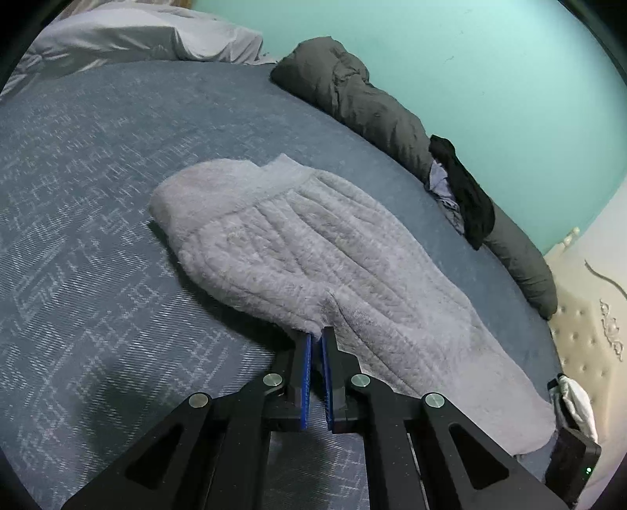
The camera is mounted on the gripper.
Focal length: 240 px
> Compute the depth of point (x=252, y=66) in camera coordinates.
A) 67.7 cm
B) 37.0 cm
A)
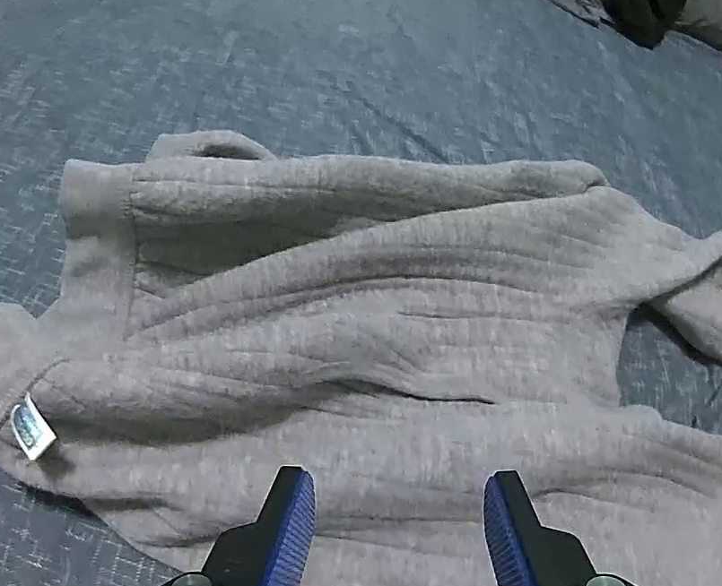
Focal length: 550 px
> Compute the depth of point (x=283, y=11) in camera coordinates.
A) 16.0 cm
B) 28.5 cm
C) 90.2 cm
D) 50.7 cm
D)
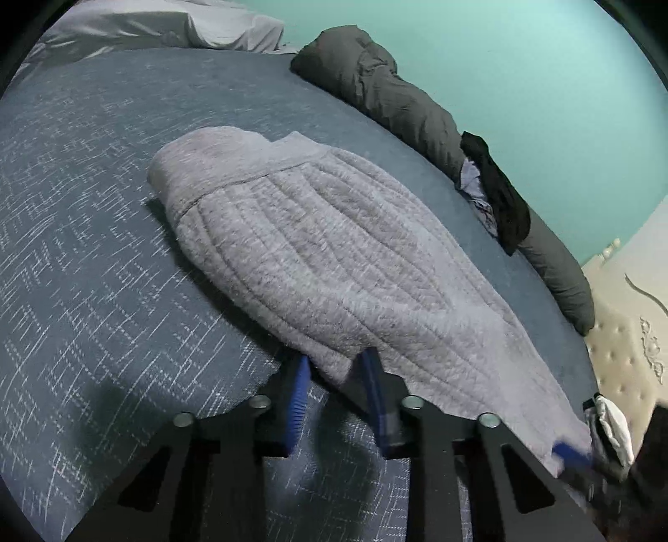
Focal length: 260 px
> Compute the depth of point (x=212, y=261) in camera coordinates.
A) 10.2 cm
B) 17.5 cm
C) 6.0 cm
A)
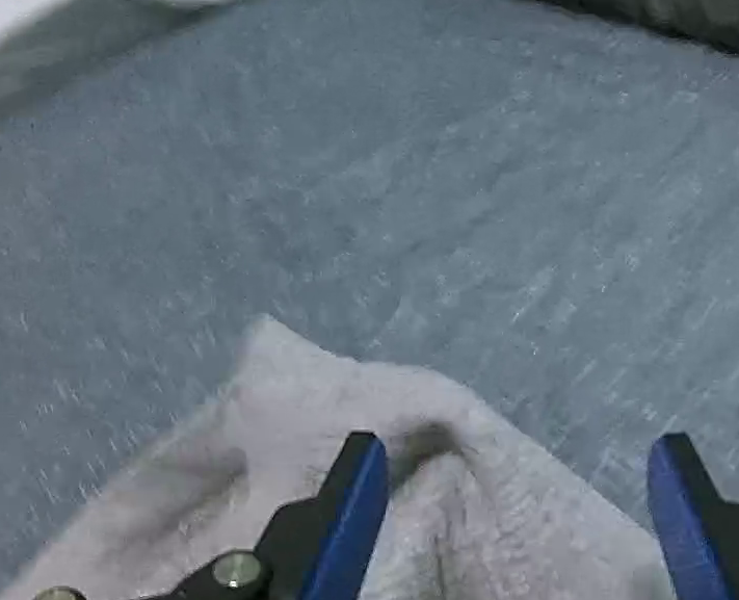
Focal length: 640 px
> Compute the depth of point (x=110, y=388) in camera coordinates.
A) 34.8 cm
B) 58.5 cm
A)
